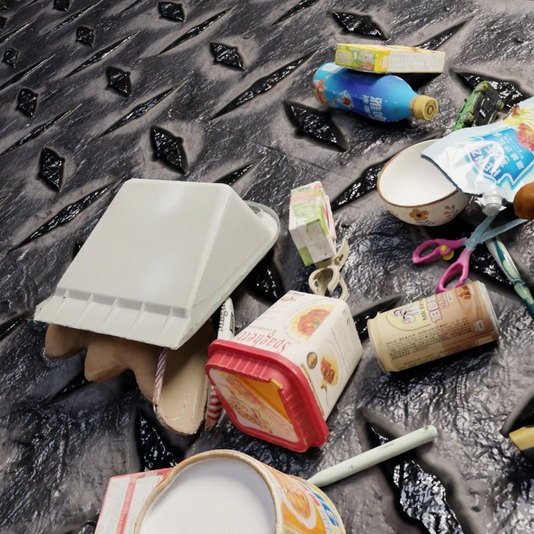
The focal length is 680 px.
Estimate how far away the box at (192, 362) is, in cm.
72.7
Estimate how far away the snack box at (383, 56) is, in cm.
97.4
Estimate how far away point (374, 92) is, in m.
0.93
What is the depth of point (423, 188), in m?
0.75
